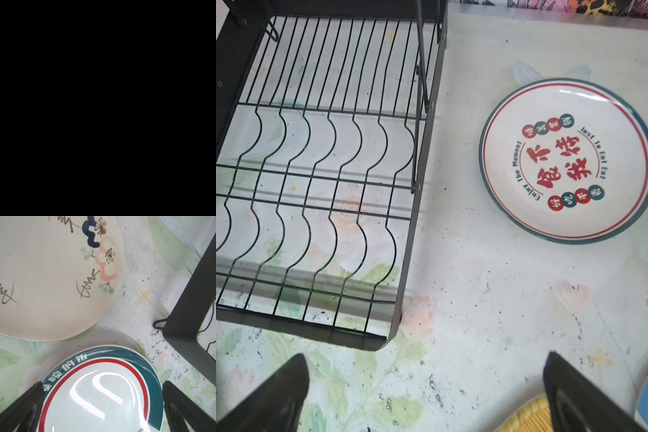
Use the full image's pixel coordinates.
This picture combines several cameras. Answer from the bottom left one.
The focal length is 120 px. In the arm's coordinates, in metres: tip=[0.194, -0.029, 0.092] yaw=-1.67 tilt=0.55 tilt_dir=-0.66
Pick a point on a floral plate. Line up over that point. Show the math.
Floral plate: pixel (29, 272)
Going straight down, the gripper lands at: (86, 361)
Offset right in the image ~ -0.068 m
Offset up in the image ~ 0.106 m
Image right, in the arm's axes = (cos(yaw), sin(yaw)) = (cos(-1.67), sin(-1.67)) = (-0.099, -0.995)
Image up, in the arm's axes = (-sin(yaw), cos(yaw)) = (0.995, -0.099)
Move = offset right * image right + offset up * image up = -0.068 * (-0.099, -0.995) + 0.106 * (0.995, -0.099) = (0.112, 0.057) m
Goal = tip + move = (0.194, -0.029) + (0.112, 0.057) = (0.306, 0.028) m
Length of the move = sqrt(0.112**2 + 0.057**2) = 0.126 m
Lined up to begin with (within 0.02 m)? 0.126 >= 0.02, so no
